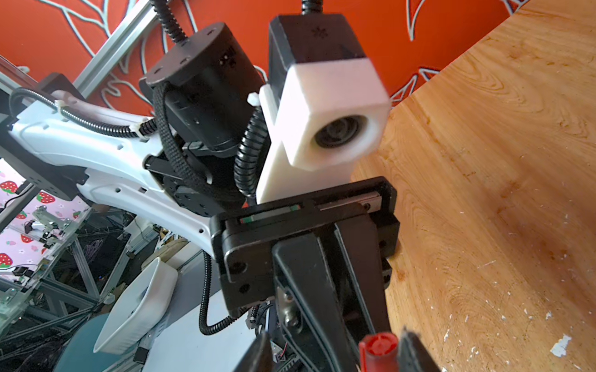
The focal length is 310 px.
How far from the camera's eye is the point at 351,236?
15.1cm

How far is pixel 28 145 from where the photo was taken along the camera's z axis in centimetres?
34.4

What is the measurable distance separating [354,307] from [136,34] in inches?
24.20

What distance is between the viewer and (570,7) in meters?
0.431

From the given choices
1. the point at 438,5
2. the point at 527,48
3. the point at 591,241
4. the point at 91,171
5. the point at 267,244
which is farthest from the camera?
the point at 438,5

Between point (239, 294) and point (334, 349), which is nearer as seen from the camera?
point (334, 349)

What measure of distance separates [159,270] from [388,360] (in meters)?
0.841

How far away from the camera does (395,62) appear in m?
0.625

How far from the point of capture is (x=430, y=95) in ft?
1.840

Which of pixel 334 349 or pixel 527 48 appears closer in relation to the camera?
pixel 334 349

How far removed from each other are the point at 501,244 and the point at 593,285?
85mm

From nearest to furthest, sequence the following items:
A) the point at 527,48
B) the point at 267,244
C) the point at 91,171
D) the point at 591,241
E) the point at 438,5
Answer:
1. the point at 267,244
2. the point at 591,241
3. the point at 91,171
4. the point at 527,48
5. the point at 438,5

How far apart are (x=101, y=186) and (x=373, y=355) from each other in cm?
40.0

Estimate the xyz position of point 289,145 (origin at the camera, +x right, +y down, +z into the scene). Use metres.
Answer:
(-0.002, -0.014, 0.113)

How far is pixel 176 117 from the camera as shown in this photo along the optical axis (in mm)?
212

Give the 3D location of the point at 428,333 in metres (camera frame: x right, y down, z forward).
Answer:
(0.144, 0.152, 0.326)

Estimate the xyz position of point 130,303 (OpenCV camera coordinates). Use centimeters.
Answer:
(-45.0, 30.0, 91.5)

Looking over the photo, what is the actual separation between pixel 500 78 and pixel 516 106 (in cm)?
7.7

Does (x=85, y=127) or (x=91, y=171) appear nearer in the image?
(x=85, y=127)

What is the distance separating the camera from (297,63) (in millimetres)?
95

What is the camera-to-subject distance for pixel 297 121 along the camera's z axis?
10.2 centimetres

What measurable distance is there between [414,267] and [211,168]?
0.278 metres

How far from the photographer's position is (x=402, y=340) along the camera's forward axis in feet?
0.292
